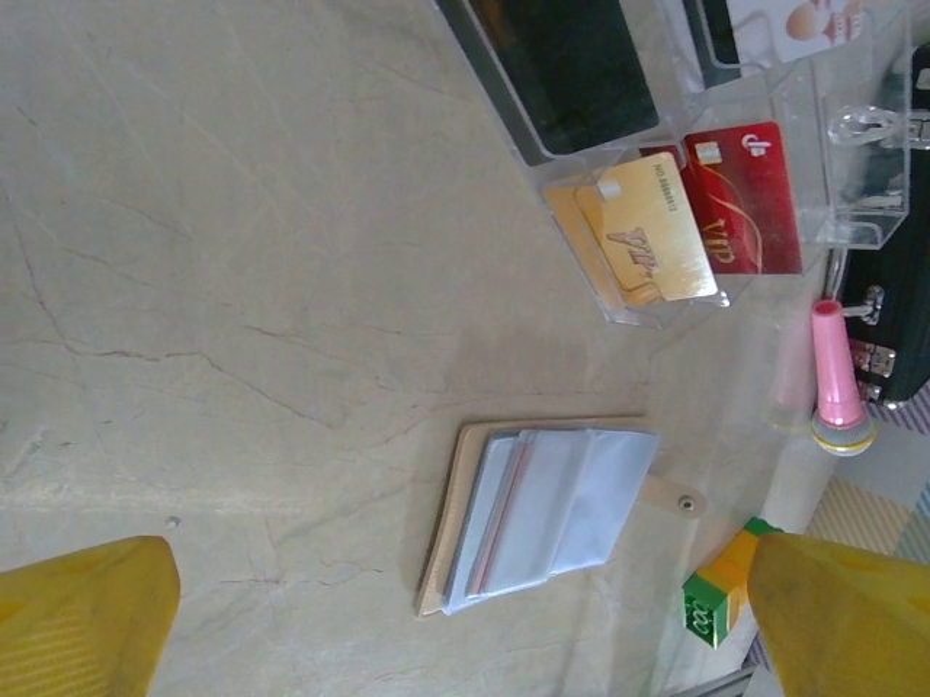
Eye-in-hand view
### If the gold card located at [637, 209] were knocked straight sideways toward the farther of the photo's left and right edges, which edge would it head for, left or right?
Left

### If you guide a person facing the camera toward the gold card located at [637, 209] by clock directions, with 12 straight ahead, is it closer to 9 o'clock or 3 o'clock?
9 o'clock

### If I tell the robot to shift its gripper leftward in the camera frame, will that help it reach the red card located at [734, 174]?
No

